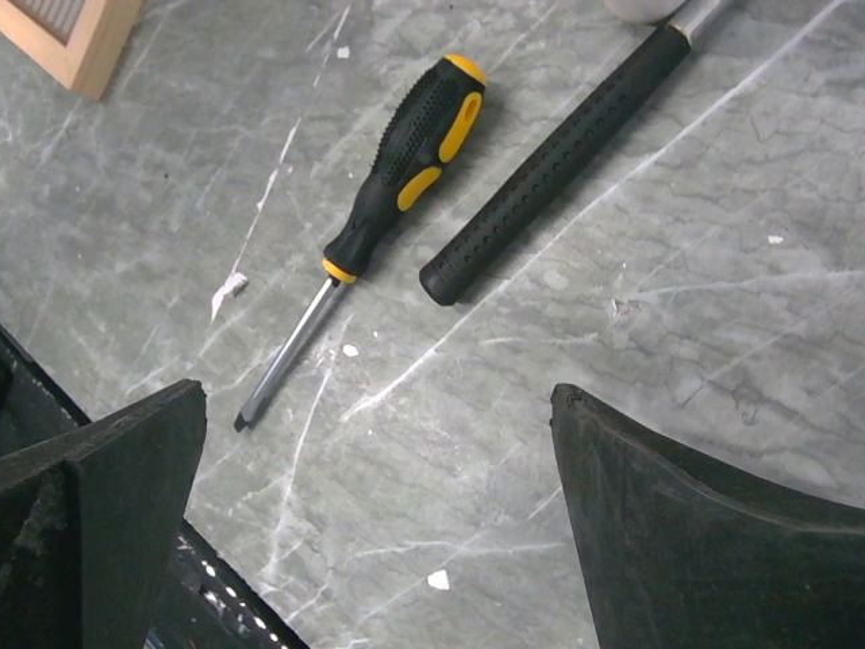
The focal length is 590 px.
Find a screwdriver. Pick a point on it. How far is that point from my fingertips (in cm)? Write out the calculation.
Where the fingertips would meet: at (375, 395), depth ≈ 14.9 cm
Screwdriver: at (437, 111), depth ≈ 22.6 cm
Ahead = object depth − fingertip depth = 22.6 − 14.9 = 7.7 cm
Right of the fingertips ≈ 2.1 cm
Down from the fingertips ≈ -10.0 cm
Straight-line distance = √(ahead² + right² + down²) = √(7.7² + 2.1² + (-10.0)²) = 12.8 cm
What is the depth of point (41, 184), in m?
0.396
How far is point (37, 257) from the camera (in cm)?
39.6
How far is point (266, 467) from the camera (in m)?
0.293
